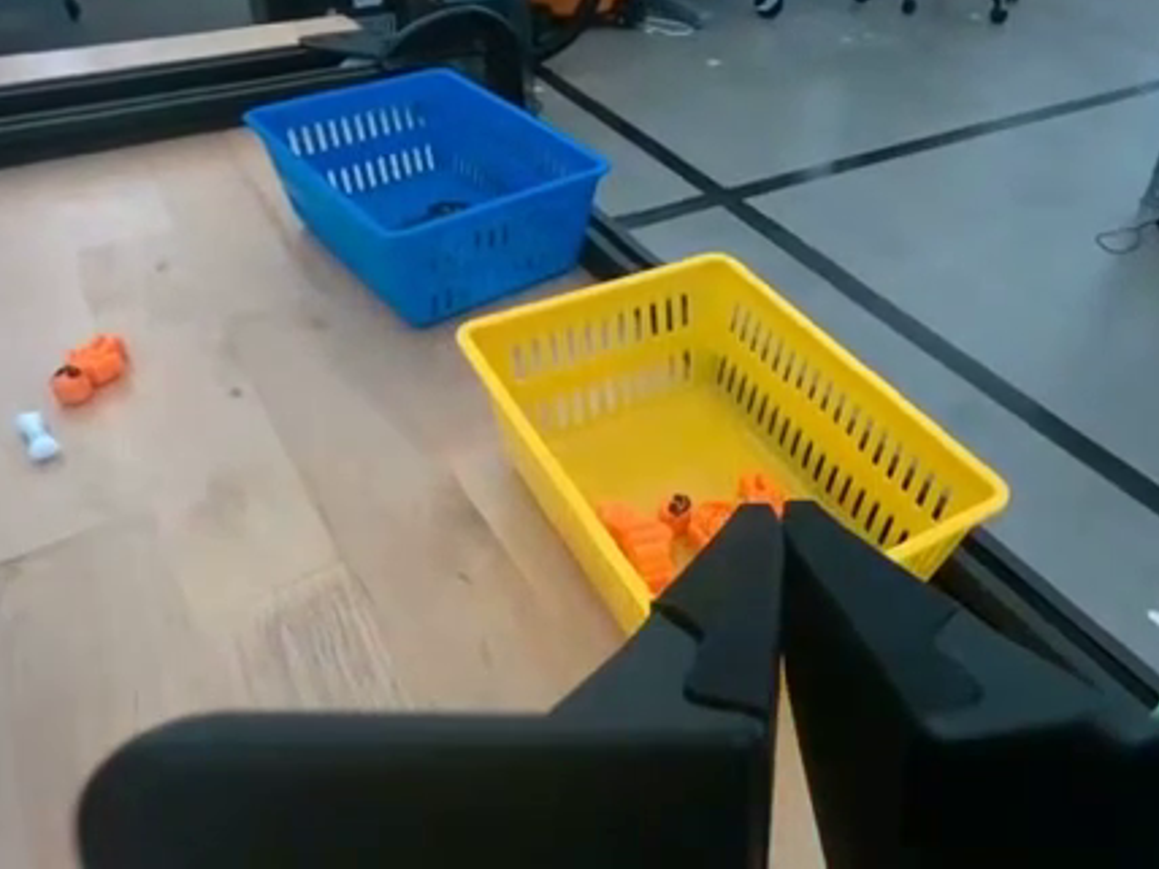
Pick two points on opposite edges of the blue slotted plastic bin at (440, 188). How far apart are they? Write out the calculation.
True size: about 12.6 cm
Edge pixels: (312, 229), (557, 133)
Size in pixels = sqrt((557 - 312)^2 + (229 - 133)^2) = 263 px
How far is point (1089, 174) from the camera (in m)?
2.540
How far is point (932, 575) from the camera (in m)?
0.293
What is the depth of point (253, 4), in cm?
221.5
